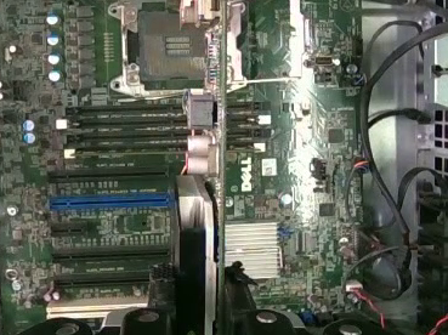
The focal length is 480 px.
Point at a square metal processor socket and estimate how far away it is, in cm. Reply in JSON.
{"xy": [151, 51], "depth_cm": 35.9}
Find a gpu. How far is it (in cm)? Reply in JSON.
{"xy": [197, 244], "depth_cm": 13.8}
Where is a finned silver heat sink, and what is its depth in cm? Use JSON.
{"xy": [254, 250], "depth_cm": 36.9}
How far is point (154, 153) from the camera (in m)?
0.36
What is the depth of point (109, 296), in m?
0.37
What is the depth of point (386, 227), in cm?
37.7
